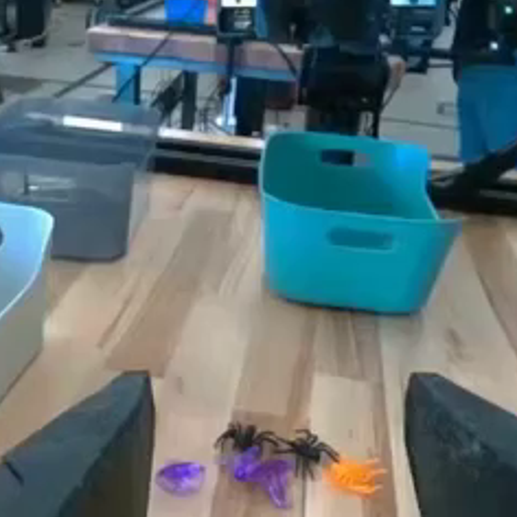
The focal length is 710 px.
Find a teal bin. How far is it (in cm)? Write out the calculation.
Location: (360, 237)
Edges: (266, 212), (457, 236)
Span in the image = √((457 − 266)² + (236 − 212)²) = 193 px
Physical span ≈ 12.9 cm
Depth = focal length × physical span ÷ span in the image = 710 × 12.9 ÷ 193 = 47.5 cm
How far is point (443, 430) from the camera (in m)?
0.09
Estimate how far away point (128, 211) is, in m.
0.54
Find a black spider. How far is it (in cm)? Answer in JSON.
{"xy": [307, 447], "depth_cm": 37.2}
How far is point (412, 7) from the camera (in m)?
0.52
